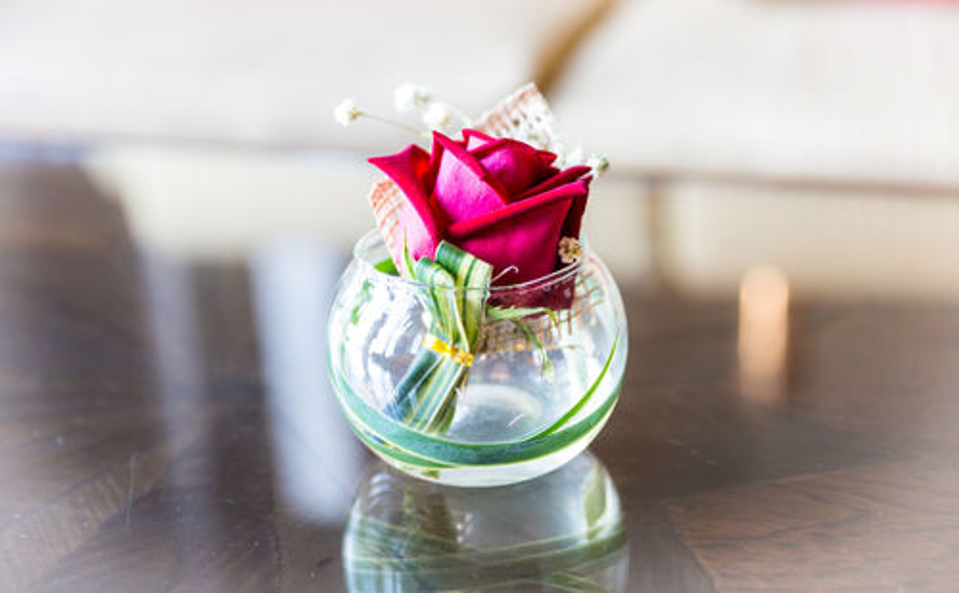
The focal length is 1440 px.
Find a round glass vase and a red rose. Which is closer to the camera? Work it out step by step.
Round glass vase: at (493, 384), depth ≈ 51.8 cm
Red rose: at (488, 202), depth ≈ 45.6 cm
Compare the depths: 45.6 < 51.8
Answer: red rose
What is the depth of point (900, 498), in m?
0.496
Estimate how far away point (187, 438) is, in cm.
53.8
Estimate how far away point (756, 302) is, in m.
0.625
